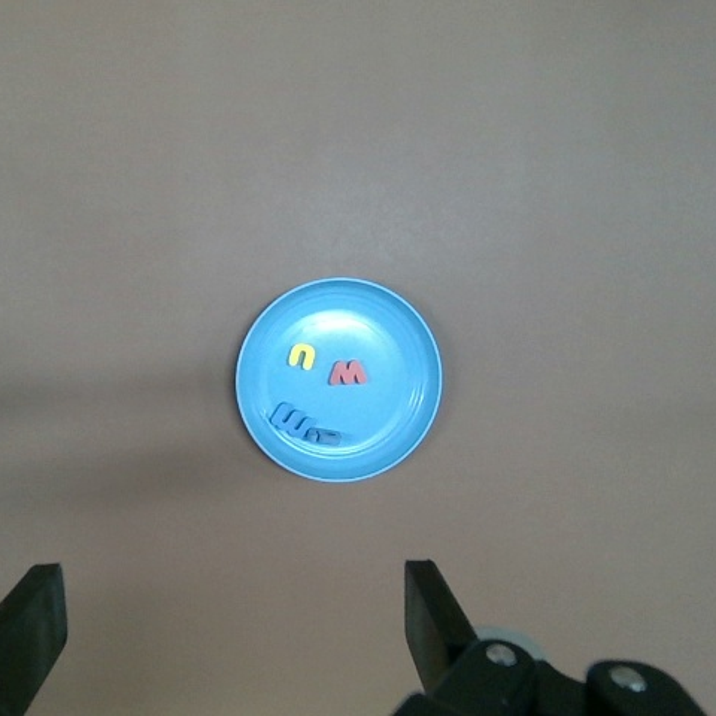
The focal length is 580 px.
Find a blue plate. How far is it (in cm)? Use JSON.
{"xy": [339, 358], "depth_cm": 56.9}
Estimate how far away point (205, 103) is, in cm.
54.3
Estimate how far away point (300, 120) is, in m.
0.546
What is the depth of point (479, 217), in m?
0.559
